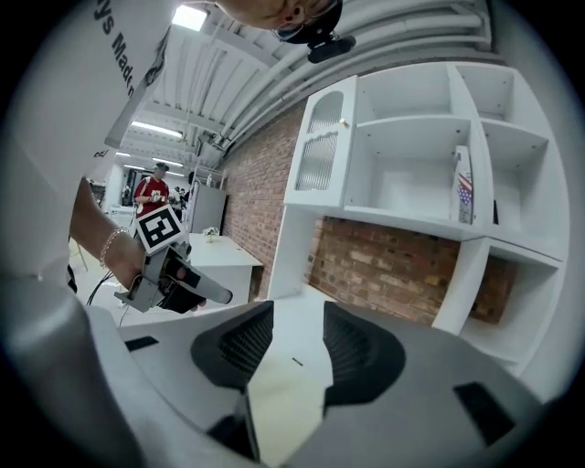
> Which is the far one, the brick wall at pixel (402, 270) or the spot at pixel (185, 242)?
I think the brick wall at pixel (402, 270).
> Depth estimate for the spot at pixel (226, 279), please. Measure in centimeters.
It's about 105.8 cm away.
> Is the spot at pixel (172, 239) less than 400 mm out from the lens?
Yep.
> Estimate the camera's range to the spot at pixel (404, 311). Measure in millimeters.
About 464 mm from the camera.
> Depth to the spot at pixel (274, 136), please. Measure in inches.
The depth is 56.1 in.
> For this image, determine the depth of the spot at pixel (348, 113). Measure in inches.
Depth: 15.8 in.
